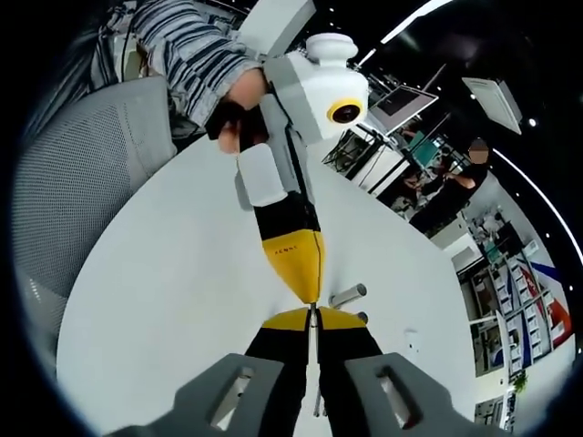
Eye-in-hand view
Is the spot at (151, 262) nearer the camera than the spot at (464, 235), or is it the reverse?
spot at (151, 262)

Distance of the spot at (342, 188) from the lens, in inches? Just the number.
21.4

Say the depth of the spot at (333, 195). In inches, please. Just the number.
19.4

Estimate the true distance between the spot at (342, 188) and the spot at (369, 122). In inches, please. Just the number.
10.5

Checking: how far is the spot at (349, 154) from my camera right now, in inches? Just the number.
96.1

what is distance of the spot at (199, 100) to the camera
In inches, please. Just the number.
4.8

